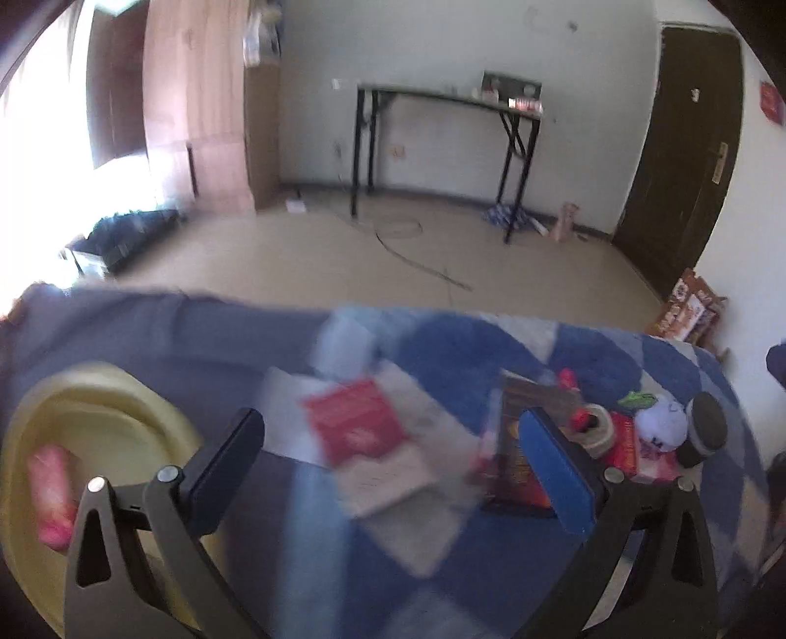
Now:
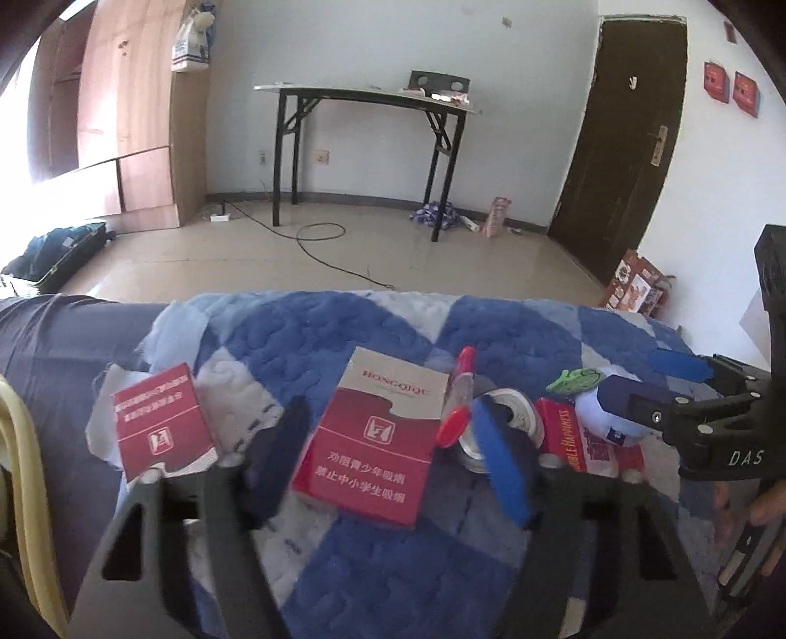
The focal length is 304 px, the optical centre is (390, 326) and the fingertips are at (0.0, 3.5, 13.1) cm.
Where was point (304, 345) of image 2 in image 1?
[452, 360]
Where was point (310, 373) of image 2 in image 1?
[460, 383]
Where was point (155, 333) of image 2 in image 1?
[322, 345]
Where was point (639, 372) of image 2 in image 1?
[683, 397]
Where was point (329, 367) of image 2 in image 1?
[473, 379]
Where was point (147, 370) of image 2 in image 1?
[314, 375]
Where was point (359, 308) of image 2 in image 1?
[491, 333]
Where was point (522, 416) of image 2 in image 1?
[604, 423]
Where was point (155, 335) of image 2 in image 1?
[323, 347]
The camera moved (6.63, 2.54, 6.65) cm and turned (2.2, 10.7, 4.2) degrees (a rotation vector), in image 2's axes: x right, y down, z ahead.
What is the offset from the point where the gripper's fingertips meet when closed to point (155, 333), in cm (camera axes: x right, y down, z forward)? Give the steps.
In image 1: (322, 345)
Lens distortion: too large to triangulate
Estimated depth ≈ 17.4 cm
Right of the camera ≈ -17.3 cm
Down from the camera ≈ 0.5 cm
Offset = (right, down, depth) − fingertips = (-17.3, 0.5, 17.4) − (0.0, 3.5, 13.1) = (-17.3, -3.0, 4.3) cm
Would closing now pinch that exact spot? no
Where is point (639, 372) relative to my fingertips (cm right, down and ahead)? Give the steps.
In image 1: (683, 397)
Lens distortion: too large to triangulate
Estimated depth ≈ 22.6 cm
Right of the camera ≈ 25.0 cm
Down from the camera ≈ 4.6 cm
Offset = (right, down, depth) − fingertips = (25.0, 4.6, 22.6) − (0.0, 3.5, 13.1) = (25.0, 1.1, 9.5) cm
Would closing now pinch that exact spot? no
